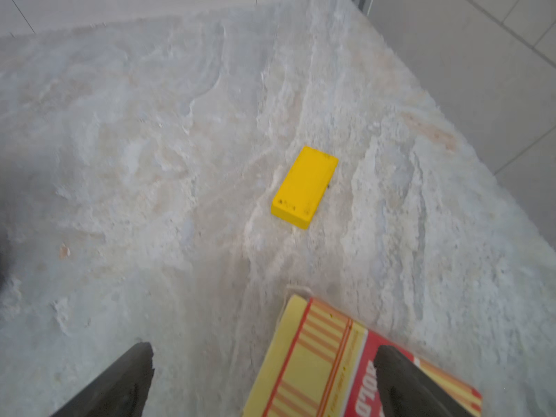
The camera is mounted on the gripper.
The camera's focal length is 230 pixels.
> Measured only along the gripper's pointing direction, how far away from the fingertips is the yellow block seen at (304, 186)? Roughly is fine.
11 cm or so.
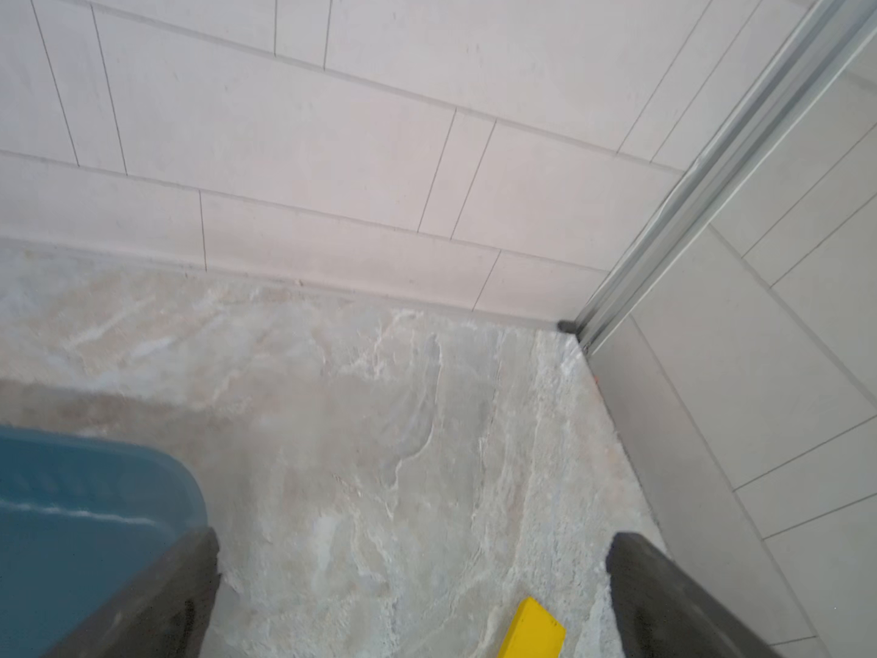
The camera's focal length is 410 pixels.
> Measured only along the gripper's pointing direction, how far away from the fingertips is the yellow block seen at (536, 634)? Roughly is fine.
9 cm or so.
